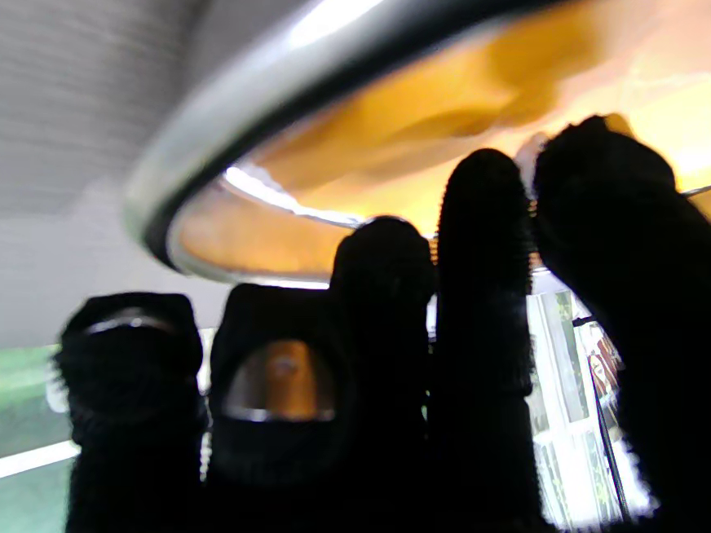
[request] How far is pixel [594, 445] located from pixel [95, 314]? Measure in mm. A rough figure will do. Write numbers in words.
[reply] One thousand three hundred ten millimetres.
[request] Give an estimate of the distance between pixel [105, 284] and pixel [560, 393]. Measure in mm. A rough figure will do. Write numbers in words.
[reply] One thousand one hundred ninety-two millimetres.
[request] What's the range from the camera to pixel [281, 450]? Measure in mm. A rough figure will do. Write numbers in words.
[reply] Sixty-seven millimetres.
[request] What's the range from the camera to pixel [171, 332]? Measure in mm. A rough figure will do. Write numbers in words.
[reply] Seventy-one millimetres.
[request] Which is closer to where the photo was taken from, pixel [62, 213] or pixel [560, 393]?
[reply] Pixel [62, 213].
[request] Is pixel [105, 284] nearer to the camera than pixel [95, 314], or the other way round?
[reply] Pixel [95, 314].
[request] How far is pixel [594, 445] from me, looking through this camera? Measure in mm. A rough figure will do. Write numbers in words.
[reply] One thousand one hundred thirty-seven millimetres.
